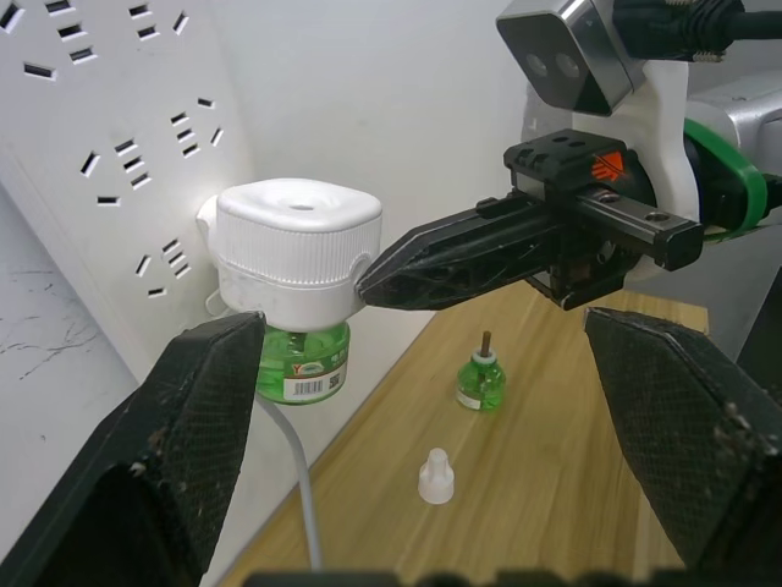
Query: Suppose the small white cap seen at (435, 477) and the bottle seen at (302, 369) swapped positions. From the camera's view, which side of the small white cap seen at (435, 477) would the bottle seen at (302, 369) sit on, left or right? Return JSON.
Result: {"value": "right"}
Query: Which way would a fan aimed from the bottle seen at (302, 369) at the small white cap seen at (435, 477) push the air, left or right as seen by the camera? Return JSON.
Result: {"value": "right"}
